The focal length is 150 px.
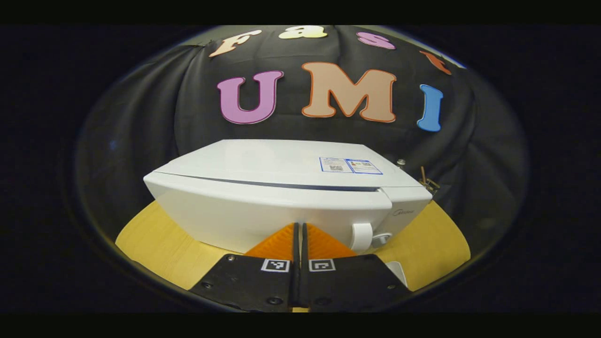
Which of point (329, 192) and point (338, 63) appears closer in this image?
point (329, 192)

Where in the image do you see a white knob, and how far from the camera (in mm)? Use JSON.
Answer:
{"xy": [361, 235], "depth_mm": 130}

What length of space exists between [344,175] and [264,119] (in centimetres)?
46.8

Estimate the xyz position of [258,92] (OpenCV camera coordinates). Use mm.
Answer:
(-169, -349, 495)

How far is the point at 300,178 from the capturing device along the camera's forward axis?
0.167m

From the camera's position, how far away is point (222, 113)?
22.02 inches

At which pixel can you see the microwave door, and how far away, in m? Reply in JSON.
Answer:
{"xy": [263, 211], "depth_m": 0.133}

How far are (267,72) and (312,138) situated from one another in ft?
1.146

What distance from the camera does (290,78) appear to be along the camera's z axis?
1.493 feet

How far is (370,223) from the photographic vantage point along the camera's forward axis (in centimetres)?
13.8

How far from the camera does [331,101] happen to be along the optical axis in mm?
486

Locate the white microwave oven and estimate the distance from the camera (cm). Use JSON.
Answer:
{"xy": [281, 165], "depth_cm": 20.3}

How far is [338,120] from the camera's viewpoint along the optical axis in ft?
1.704

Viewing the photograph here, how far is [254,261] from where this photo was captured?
6.9 cm

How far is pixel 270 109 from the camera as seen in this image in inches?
20.33

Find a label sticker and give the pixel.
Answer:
(353,164)

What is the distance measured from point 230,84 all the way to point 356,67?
518 millimetres

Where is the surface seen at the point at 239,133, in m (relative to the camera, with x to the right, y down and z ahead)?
(-0.267, -0.186, 0.588)

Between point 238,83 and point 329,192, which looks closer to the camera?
point 329,192

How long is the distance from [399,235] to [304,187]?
361 millimetres

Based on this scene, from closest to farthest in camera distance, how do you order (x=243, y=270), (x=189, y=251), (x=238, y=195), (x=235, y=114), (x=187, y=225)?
(x=243, y=270), (x=238, y=195), (x=187, y=225), (x=189, y=251), (x=235, y=114)
